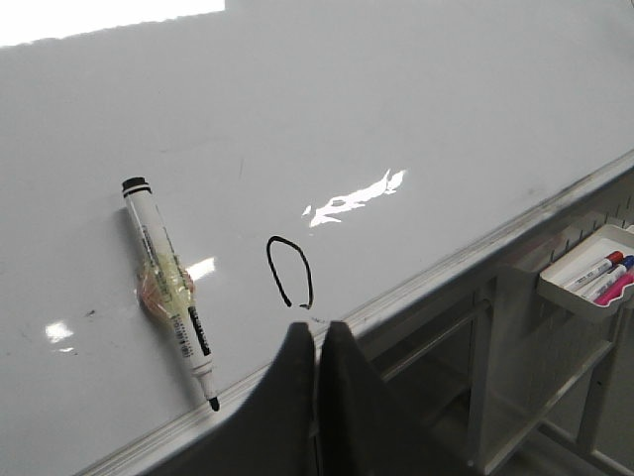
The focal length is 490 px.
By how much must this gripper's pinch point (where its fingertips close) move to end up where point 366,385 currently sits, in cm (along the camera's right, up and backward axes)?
(0.9, 0.4, 3.2)

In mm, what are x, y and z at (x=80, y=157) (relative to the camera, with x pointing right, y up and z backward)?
(-138, 36, -287)

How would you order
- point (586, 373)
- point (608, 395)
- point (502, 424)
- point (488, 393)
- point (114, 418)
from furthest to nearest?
1. point (608, 395)
2. point (586, 373)
3. point (502, 424)
4. point (488, 393)
5. point (114, 418)

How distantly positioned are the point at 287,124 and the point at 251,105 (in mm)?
31

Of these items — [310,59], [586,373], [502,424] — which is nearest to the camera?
[310,59]

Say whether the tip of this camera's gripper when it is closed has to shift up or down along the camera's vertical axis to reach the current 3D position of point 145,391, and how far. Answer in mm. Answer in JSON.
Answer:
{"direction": "down", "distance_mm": 64}

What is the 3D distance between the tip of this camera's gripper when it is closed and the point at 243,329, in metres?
0.206

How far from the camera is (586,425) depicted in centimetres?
109.7

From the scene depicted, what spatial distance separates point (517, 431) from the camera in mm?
775

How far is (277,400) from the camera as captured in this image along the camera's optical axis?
0.259 feet

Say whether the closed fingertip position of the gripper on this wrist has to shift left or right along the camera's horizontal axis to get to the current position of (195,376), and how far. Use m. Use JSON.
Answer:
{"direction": "left", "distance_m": 0.067}

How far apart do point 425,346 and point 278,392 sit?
444 mm

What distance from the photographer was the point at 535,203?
1.620 feet

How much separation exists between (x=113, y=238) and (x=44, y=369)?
7.7 cm

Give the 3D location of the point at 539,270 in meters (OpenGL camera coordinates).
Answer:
(0.284, -0.067, -0.630)

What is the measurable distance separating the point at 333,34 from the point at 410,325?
0.255 meters

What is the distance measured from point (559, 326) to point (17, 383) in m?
0.740

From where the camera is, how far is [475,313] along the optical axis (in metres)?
0.541

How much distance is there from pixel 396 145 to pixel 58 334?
28.4 centimetres

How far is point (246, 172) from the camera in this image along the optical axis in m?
0.339

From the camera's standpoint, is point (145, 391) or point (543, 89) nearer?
point (145, 391)

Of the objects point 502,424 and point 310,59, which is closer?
point 310,59

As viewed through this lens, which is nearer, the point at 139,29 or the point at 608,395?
the point at 139,29

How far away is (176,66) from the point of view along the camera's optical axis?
1.083 feet

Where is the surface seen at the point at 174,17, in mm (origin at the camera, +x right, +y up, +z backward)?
(-98, 137, -337)

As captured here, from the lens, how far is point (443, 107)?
1.488 feet

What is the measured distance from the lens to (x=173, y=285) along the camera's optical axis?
0.890 feet
